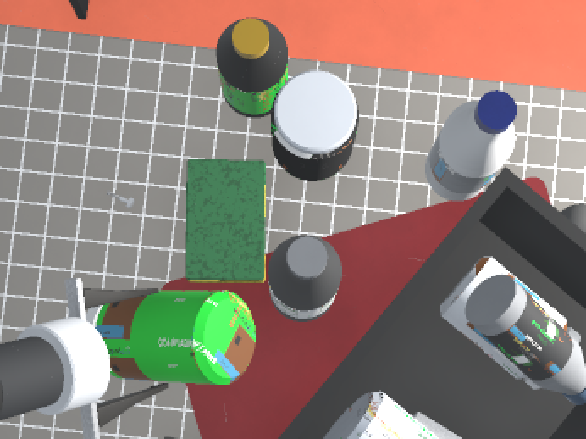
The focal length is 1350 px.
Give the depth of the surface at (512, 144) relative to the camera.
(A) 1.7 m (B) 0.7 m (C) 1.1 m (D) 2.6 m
C
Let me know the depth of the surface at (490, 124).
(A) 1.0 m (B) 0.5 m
A
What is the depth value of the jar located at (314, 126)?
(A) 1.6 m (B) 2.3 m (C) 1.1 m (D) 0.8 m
C
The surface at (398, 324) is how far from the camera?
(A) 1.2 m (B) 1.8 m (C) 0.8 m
A
